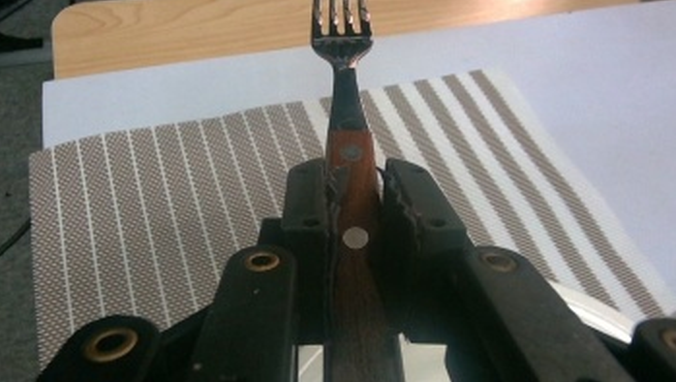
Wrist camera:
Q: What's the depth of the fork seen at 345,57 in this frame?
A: Roughly 6.3 in.
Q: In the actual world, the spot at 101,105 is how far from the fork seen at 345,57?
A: Roughly 6.0 in.
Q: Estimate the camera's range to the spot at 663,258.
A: Roughly 9.8 in.
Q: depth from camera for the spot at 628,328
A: Roughly 7.2 in.
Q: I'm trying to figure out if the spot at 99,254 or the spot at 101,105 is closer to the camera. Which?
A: The spot at 99,254.
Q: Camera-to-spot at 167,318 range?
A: Roughly 7.2 in.
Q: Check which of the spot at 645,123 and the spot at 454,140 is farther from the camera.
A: The spot at 645,123.
